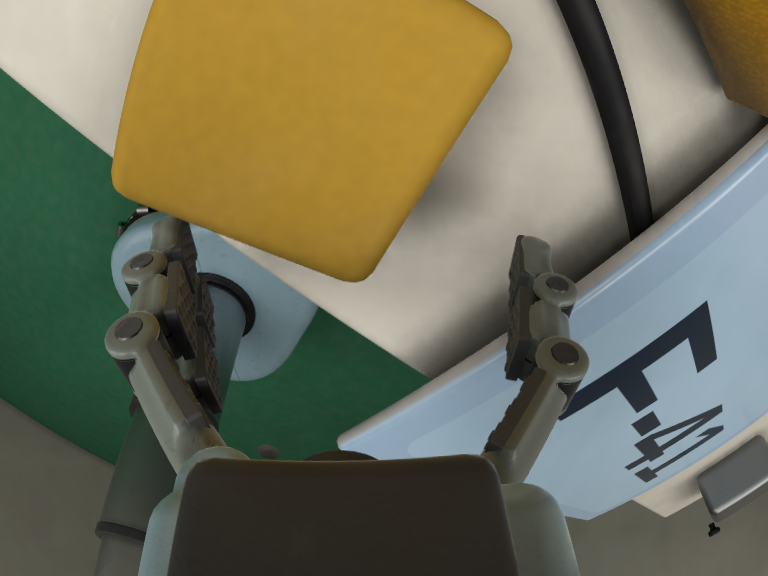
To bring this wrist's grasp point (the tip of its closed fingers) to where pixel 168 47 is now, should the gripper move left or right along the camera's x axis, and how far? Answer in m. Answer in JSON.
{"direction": "left", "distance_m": 0.041}

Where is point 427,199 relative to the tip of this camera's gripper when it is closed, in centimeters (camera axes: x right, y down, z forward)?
(2.9, -2.8, 2.6)

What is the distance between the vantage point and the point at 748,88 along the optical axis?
0.10m

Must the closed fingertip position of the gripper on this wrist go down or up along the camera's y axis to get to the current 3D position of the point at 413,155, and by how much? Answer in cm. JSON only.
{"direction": "up", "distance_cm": 2.2}

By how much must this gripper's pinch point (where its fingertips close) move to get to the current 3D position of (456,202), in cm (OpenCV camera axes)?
(4.3, -2.7, 2.7)

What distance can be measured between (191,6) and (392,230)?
81mm

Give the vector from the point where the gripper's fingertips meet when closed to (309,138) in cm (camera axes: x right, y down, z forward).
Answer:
(-0.8, -2.6, -5.2)

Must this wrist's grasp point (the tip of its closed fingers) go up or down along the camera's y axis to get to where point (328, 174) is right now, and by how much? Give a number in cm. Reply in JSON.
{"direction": "up", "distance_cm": 1.8}

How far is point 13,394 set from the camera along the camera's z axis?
147.5 centimetres

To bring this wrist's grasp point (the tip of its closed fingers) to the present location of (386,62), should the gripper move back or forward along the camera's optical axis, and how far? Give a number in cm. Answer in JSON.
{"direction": "back", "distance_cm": 6.3}

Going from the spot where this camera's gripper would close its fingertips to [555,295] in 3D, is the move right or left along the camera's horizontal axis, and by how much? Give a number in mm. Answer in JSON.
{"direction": "right", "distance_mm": 62}

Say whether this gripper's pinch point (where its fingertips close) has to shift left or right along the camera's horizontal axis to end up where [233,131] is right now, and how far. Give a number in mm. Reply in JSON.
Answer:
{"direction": "left", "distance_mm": 27}

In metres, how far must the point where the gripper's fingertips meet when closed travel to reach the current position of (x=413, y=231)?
0.04

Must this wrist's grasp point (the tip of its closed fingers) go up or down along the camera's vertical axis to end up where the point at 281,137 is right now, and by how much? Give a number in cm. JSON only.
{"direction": "up", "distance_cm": 2.6}

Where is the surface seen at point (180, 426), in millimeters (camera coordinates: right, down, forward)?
(-38, 26, 64)

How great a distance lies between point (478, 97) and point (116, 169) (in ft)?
0.33

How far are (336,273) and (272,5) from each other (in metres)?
0.08

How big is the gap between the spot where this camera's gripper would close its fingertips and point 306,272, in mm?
54

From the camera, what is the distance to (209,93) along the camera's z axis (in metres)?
0.08

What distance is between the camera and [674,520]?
1671mm
